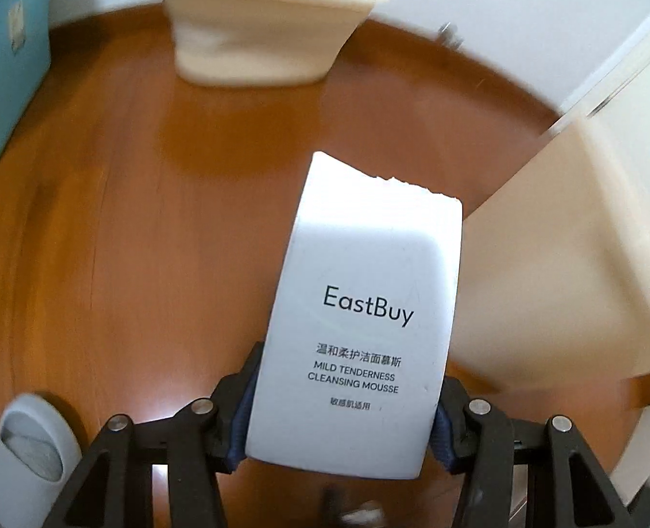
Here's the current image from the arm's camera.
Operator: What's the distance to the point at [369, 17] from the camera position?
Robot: Close to 20.8 in.
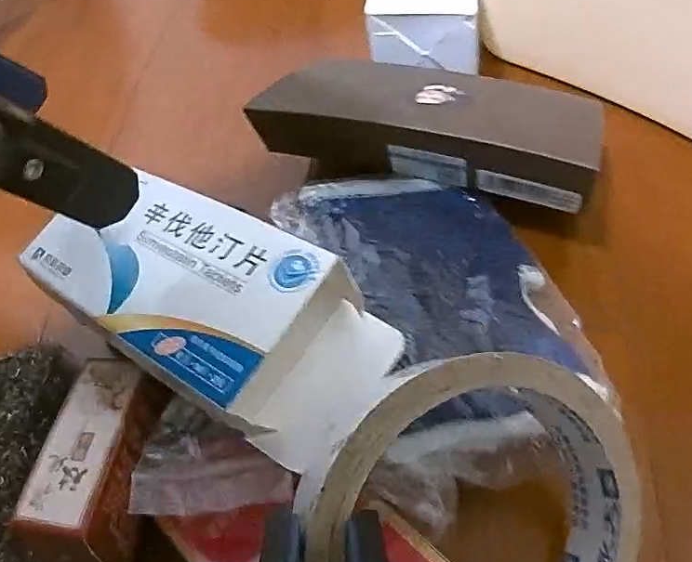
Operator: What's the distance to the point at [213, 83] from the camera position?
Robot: Close to 13.3 in.
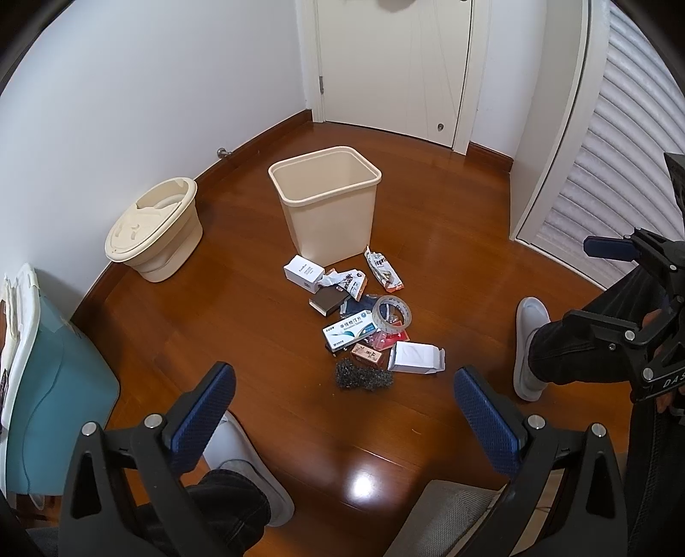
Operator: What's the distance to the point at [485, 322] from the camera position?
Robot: Close to 24.2 in.
